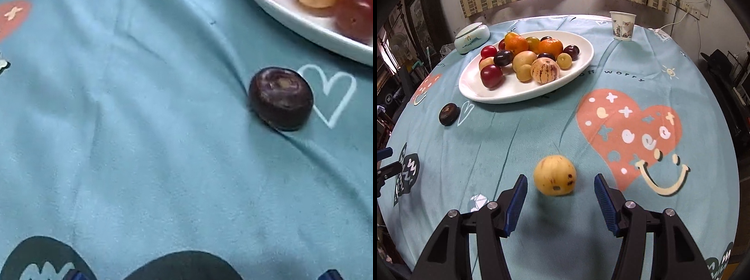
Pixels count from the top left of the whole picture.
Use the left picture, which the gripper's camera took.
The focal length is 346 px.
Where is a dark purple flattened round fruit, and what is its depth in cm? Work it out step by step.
Position in the image: (280, 98)
Edges: (249, 83), (310, 113)
Size in pixels = √((310 - 249)² + (113 - 83)²) = 68 px
True size ≈ 4.1 cm
Depth = focal length · true size / size in pixels = 346 · 4.1 / 68 = 20.9 cm
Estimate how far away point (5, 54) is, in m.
0.24
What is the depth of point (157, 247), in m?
0.17
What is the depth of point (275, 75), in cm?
20.3
